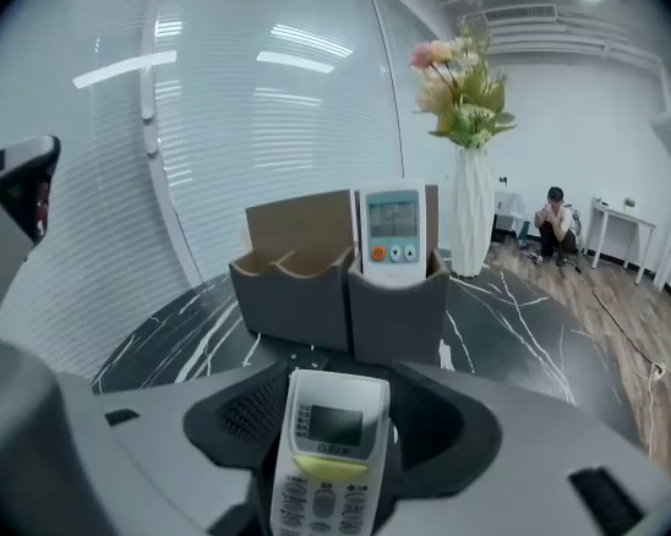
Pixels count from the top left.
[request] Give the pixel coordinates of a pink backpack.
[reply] I can't see the pink backpack here.
